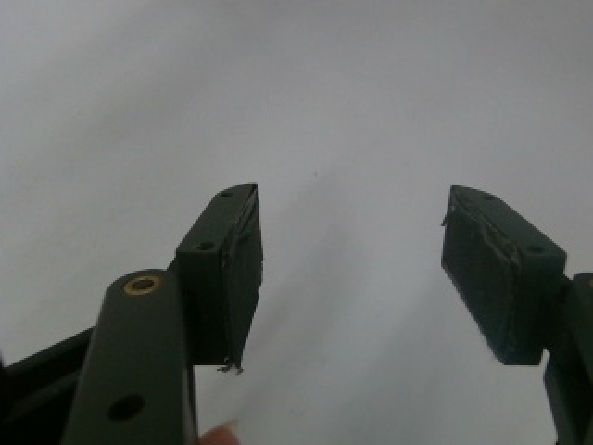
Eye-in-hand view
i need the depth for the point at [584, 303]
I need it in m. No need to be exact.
0.06 metres
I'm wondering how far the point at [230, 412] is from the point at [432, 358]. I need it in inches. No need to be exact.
3 inches
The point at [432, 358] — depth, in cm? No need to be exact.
15 centimetres
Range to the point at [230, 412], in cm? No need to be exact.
14 centimetres
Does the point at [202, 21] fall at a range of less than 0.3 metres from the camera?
Yes
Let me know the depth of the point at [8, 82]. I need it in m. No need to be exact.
0.18 metres
